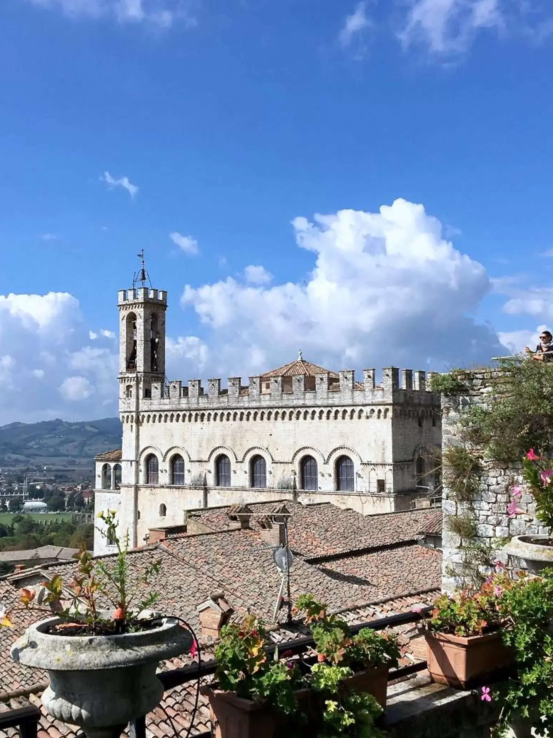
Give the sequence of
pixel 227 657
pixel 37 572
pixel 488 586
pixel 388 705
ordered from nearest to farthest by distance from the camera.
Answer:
pixel 227 657, pixel 388 705, pixel 488 586, pixel 37 572

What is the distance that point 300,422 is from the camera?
1413 inches

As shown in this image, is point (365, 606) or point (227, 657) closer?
point (227, 657)

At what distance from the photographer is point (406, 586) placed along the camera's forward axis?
18018mm

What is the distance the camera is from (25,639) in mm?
2554

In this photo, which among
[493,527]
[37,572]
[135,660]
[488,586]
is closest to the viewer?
[135,660]

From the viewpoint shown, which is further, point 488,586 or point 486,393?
point 486,393

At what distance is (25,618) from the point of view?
1058 cm

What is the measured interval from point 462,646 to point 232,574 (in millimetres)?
13919

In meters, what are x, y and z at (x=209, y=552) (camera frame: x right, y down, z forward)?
(-1.60, 4.37, 18.32)

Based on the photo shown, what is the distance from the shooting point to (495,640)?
383 cm

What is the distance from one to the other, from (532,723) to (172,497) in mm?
37343

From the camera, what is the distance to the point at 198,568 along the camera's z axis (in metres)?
16.9

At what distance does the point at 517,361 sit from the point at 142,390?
106 ft

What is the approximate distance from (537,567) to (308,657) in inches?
101

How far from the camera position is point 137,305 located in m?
41.1

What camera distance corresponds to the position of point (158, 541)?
21935 millimetres

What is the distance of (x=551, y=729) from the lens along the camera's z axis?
12.6ft

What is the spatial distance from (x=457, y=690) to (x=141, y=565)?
13.2 metres

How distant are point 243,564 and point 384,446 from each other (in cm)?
1630

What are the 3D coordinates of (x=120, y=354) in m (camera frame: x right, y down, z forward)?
(-8.67, -0.77, 42.62)

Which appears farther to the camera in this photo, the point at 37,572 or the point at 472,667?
the point at 37,572

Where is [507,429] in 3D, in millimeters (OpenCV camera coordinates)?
(3315, 867, 11103)
